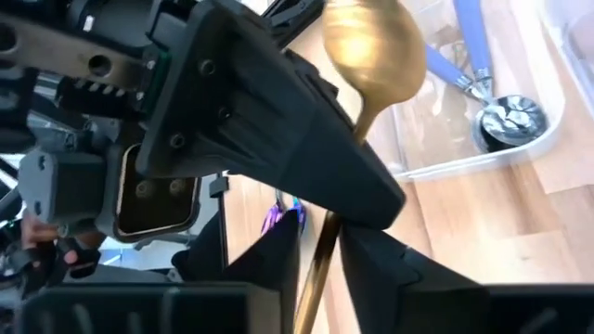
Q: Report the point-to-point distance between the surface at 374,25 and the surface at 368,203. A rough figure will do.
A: Around 6 centimetres.
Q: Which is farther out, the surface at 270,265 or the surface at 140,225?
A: The surface at 140,225.
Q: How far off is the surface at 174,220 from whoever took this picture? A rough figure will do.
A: Around 15 centimetres.
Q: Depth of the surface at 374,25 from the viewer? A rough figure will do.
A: Around 9 centimetres.
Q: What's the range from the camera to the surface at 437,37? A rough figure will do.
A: Around 31 centimetres.
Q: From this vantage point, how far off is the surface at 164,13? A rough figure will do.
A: Around 8 centimetres.
